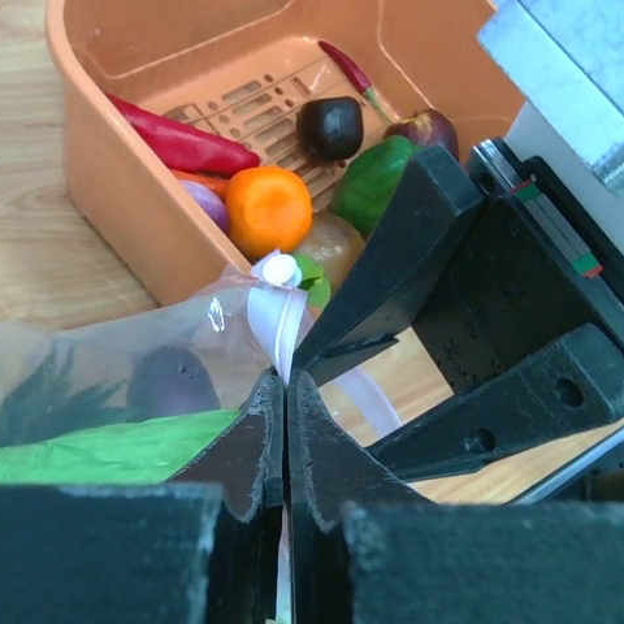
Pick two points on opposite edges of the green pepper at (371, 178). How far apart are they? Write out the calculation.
Actual size ≈ 8.4 cm
Endpoints: (348, 221), (396, 135)
Size in the image = sqrt((396 - 348)^2 + (221 - 135)^2) = 98 px
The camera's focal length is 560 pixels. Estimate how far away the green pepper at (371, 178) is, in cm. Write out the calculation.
Distance from the camera = focal length * actual size / size in the image = 560 * 8.4 / 98 = 48.0 cm
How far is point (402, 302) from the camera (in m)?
0.183
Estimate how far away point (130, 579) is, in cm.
3.1
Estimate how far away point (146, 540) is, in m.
0.032
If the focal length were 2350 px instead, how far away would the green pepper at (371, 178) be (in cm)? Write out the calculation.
Distance from the camera = focal length * actual size / size in the image = 2350 * 8.4 / 98 = 201.4 cm
